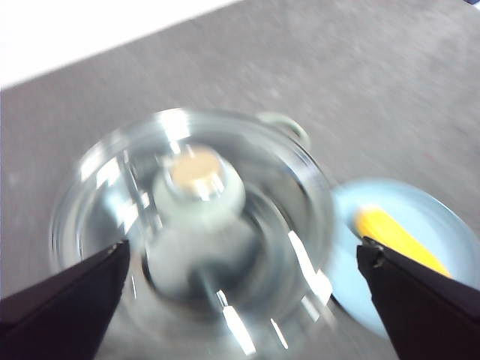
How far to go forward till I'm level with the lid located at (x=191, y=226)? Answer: 13.0 centimeters.
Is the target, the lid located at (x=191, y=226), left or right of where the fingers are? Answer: Left.
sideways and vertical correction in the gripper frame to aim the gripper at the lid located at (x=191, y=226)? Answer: Left by 4.3 centimeters and down by 5.9 centimeters.
